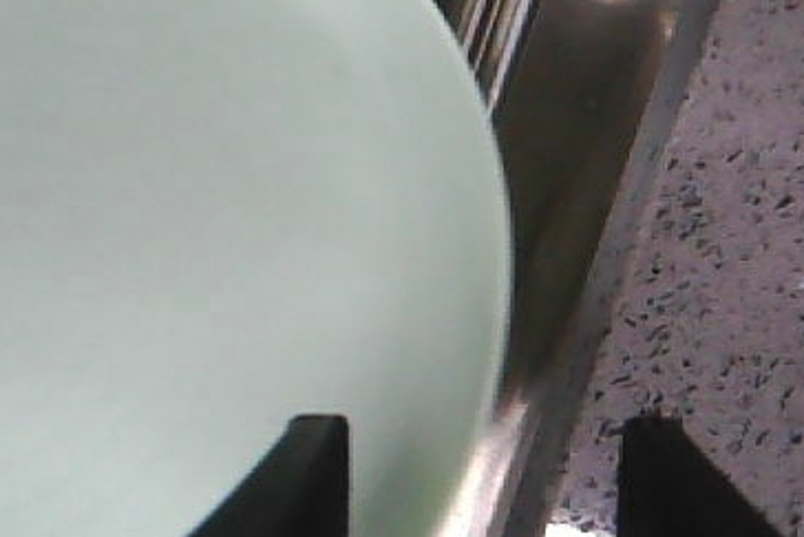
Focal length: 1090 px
Say how far the tool tip is from the plate at x=146, y=180. Use millimetres. Number only. Answer: 96
